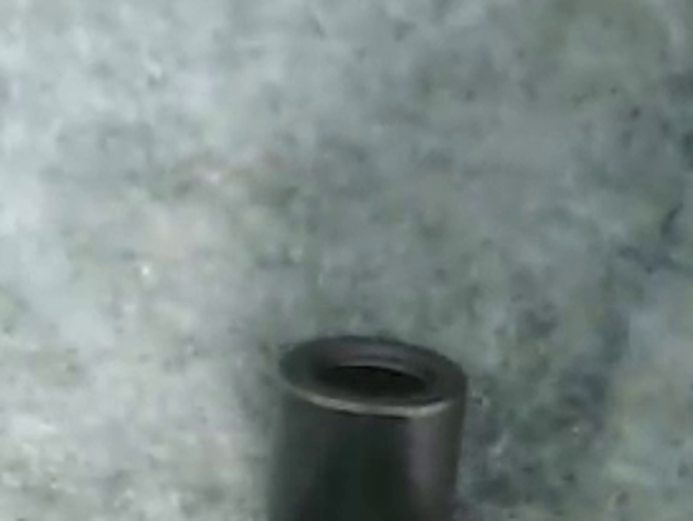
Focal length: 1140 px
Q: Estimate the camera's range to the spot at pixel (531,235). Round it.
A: approximately 11 centimeters
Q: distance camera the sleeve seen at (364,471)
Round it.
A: approximately 10 centimeters
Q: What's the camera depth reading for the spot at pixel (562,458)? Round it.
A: approximately 12 centimeters
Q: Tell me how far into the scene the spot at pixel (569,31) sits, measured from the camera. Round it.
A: approximately 11 centimeters
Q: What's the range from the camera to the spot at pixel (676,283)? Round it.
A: approximately 11 centimeters
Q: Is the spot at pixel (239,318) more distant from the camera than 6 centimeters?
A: yes
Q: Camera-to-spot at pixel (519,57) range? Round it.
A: approximately 11 centimeters
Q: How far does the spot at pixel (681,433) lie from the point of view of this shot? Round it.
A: approximately 12 centimeters
